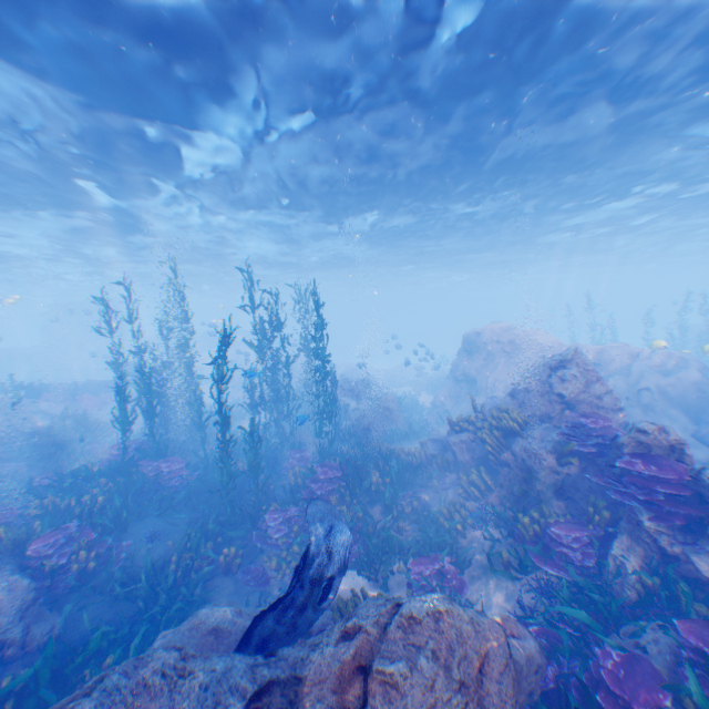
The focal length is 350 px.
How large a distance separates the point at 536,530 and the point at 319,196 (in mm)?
17139

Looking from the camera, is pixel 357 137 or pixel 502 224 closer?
pixel 357 137

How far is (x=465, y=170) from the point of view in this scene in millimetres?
16203

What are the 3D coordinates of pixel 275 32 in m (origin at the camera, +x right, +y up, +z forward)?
(-1.87, 7.60, 8.37)

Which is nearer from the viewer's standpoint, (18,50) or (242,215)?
(18,50)

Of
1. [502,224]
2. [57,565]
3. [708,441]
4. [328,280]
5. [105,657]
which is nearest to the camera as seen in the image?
[105,657]

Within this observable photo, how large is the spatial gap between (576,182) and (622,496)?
57.8ft

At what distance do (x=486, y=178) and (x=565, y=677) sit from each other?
59.9ft

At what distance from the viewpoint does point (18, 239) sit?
23.0 meters

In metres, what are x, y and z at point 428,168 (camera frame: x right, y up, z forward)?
(3.30, 8.32, 15.90)

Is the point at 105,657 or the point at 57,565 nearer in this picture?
the point at 105,657

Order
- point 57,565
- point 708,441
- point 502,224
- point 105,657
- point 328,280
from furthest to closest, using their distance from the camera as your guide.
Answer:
point 328,280
point 502,224
point 708,441
point 57,565
point 105,657

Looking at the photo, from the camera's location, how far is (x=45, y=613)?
7.16m

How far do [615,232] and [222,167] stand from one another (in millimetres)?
30631

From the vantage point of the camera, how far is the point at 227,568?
9164mm

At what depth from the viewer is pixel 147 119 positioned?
37.2ft

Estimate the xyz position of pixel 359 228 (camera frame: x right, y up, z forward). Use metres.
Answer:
(0.34, 8.69, 24.50)

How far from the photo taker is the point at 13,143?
12.3 meters

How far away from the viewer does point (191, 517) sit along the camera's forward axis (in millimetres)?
10492

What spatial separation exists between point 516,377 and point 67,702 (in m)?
18.7

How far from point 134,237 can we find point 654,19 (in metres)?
26.8

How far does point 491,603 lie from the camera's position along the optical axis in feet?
23.9

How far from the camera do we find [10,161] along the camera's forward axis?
44.1 feet
